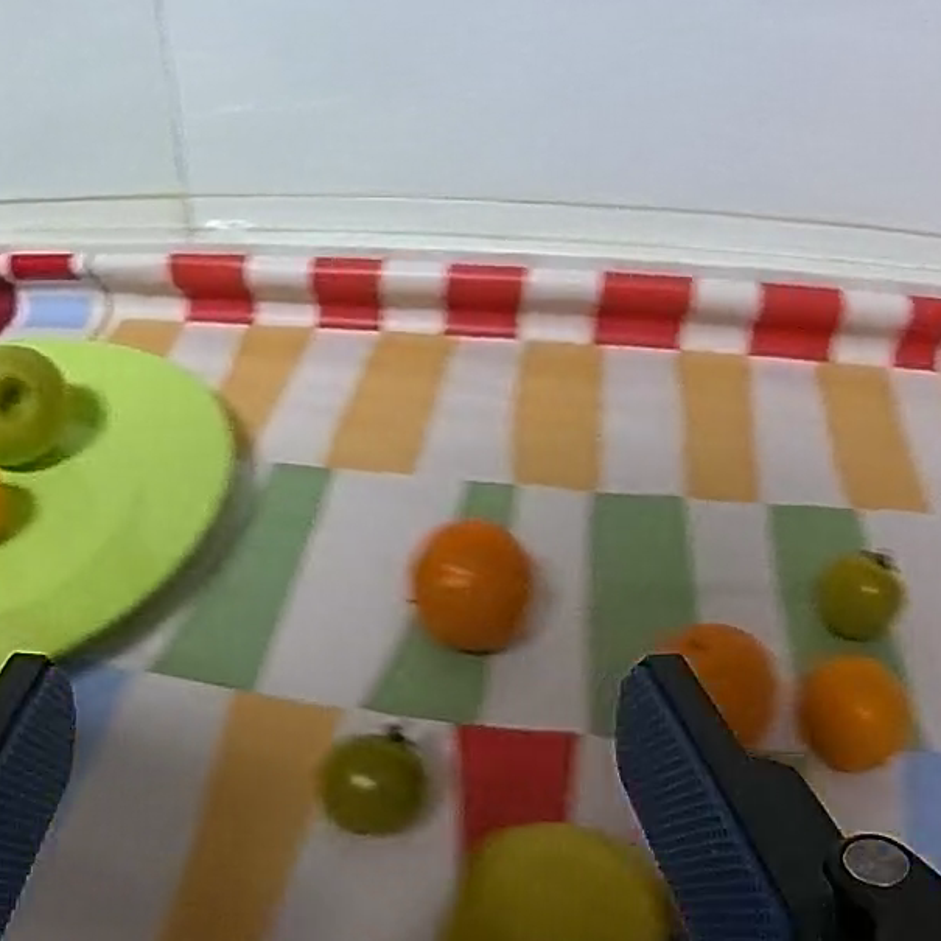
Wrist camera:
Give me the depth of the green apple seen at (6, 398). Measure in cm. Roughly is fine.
Approx. 37cm
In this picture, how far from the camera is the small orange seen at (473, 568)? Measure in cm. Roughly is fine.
Approx. 28cm
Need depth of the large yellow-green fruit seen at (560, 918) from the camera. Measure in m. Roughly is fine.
Approx. 0.18m
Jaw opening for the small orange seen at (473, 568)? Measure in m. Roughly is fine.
Approx. 0.04m
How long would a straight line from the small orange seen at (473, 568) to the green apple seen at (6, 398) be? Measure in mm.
Approx. 205mm
